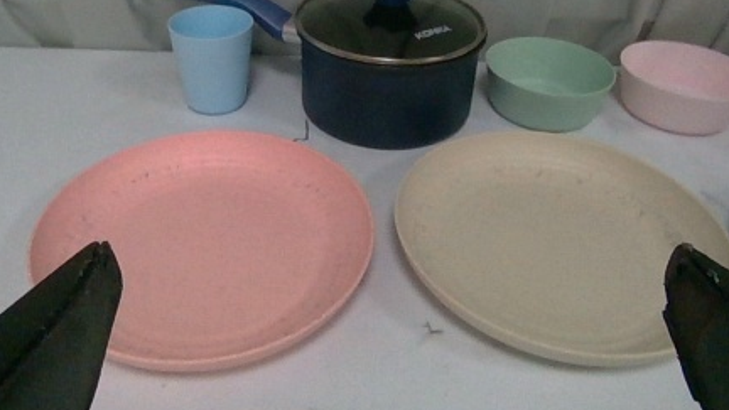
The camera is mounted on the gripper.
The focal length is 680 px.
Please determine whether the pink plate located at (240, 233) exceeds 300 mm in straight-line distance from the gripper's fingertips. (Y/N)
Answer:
Y.
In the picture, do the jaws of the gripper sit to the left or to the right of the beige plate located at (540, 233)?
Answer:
left
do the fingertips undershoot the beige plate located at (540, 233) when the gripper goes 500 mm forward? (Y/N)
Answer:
N.
